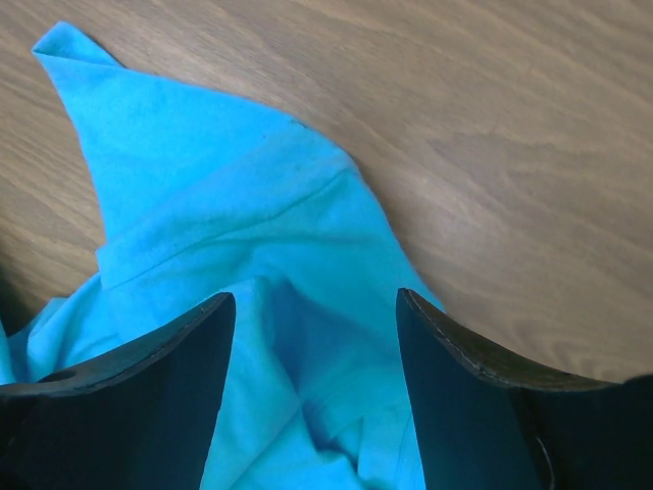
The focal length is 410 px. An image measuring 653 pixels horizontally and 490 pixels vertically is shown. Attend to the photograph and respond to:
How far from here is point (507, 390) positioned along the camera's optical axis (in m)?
0.059

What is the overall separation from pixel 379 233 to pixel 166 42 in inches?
5.53

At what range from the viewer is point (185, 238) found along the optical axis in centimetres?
18.1

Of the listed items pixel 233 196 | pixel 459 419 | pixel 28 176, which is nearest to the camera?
pixel 459 419

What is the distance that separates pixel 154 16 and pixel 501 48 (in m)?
0.166

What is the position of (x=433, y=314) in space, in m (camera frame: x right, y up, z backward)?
(0.030, -0.019, -0.115)

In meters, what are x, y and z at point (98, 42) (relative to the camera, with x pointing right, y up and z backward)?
(-0.115, 0.103, -0.200)

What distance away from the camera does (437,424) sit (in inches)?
3.78

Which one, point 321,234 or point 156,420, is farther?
point 321,234

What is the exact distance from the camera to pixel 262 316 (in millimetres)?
183

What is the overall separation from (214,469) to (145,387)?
143 mm

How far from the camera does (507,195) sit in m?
0.192

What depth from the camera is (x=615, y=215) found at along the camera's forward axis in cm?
18.8

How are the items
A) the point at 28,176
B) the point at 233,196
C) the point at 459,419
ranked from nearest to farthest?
1. the point at 459,419
2. the point at 233,196
3. the point at 28,176

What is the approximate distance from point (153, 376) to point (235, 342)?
0.103 metres

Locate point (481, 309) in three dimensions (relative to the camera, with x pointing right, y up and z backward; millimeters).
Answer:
(77, -31, -202)

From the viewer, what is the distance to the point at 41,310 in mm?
227

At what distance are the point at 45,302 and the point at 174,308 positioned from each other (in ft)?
0.299

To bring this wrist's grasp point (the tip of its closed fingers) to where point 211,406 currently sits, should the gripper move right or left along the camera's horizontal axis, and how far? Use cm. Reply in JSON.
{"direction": "left", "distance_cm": 2.9}

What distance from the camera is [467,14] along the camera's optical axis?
181 millimetres

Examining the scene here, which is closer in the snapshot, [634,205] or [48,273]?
[634,205]

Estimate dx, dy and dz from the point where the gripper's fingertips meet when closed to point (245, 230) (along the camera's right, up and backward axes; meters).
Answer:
(-0.031, 0.027, -0.029)

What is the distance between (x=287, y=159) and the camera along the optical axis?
0.175 m

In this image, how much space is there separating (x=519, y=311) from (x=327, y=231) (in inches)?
4.21

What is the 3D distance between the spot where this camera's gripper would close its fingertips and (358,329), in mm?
51

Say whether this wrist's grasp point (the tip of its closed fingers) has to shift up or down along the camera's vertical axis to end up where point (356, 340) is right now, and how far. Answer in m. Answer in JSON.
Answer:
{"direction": "down", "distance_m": 0.026}

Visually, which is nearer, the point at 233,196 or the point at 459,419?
the point at 459,419
